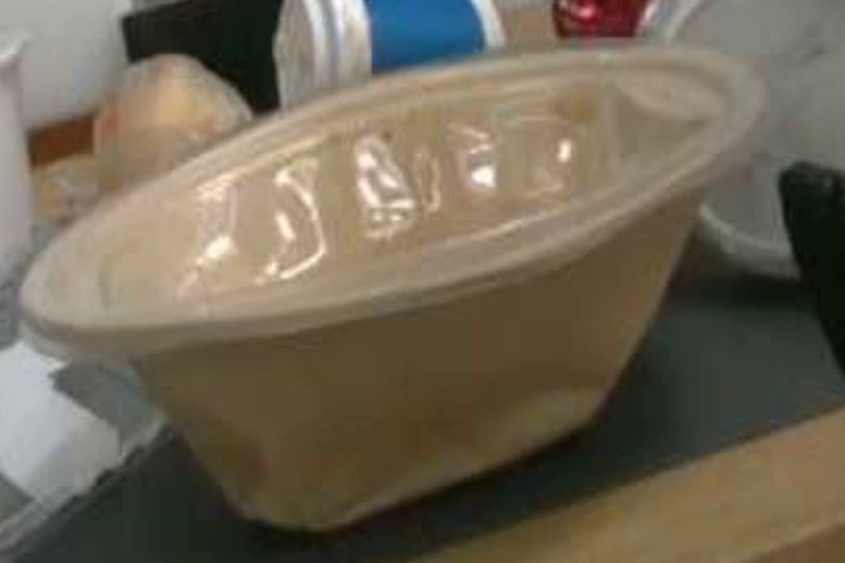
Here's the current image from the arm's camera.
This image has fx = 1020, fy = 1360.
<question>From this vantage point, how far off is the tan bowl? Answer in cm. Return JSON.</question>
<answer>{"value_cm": 21.2}</answer>
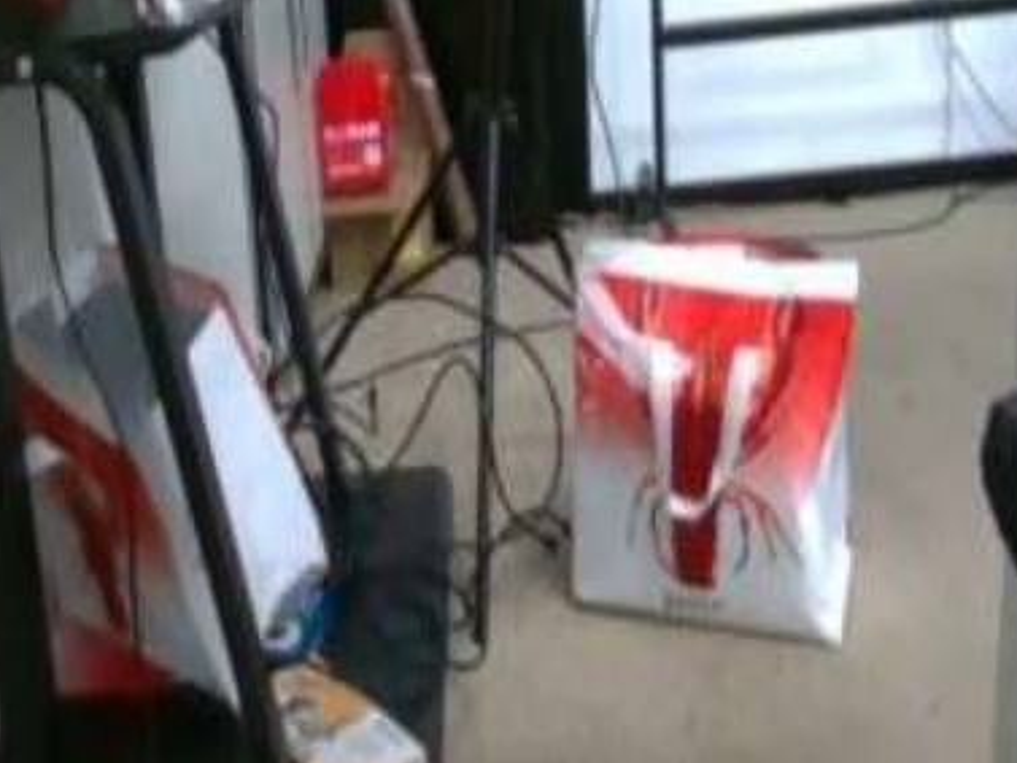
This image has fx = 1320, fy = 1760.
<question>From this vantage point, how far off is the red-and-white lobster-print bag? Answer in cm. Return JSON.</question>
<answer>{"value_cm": 134.5}</answer>
